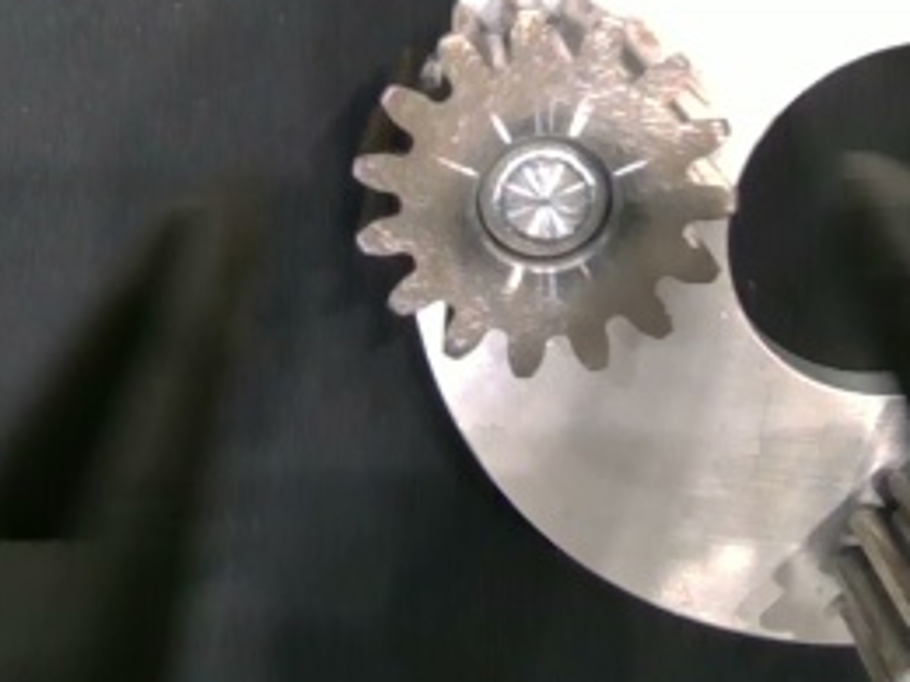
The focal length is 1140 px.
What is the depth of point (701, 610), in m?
0.17
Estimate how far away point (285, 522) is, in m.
0.18
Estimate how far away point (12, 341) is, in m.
0.17
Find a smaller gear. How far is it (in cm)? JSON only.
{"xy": [551, 183], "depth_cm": 13.1}
